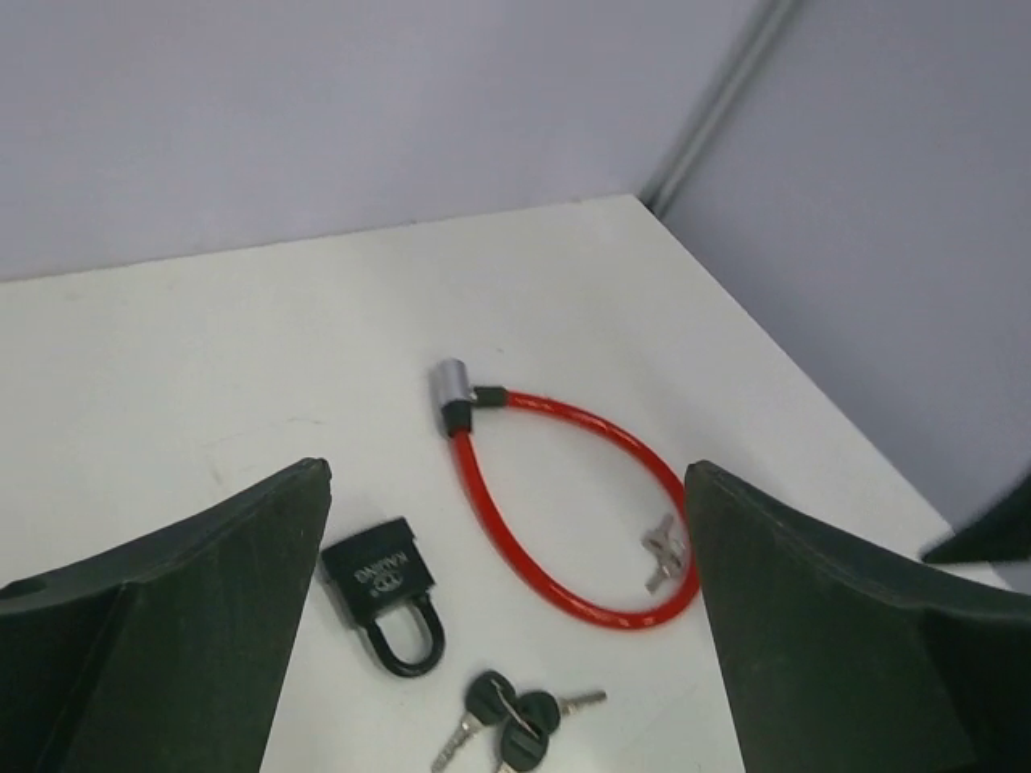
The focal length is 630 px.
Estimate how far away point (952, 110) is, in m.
0.57
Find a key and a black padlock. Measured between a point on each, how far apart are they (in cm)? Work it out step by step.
Key: at (524, 741), depth ≈ 34.6 cm
Black padlock: at (377, 570), depth ≈ 36.0 cm
Difference across the image ≈ 12.4 cm
Depth difference = 36.0 − 34.6 = 1.4 cm
Straight-line distance = √(difference across the image² + depth difference²) = √(12.4² + 1.4²) = 12.5 cm
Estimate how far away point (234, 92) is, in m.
0.40
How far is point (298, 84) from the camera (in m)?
0.42
